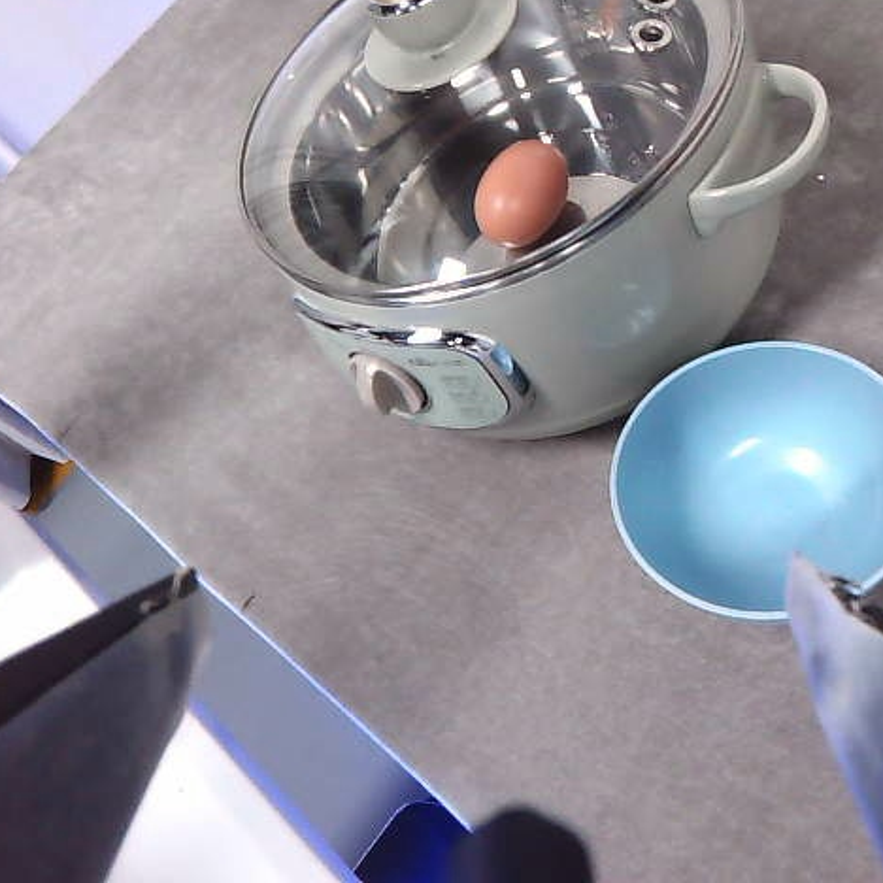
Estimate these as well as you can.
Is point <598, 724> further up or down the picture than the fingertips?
Down
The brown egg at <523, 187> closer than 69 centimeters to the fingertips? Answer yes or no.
Yes
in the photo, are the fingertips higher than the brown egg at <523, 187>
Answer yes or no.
No
